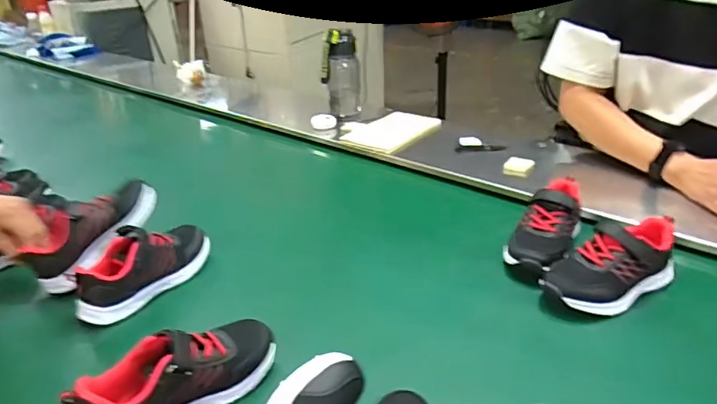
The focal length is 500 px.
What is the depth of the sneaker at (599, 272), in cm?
60.5
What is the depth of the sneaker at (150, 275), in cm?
65.3
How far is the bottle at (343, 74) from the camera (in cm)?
114.1
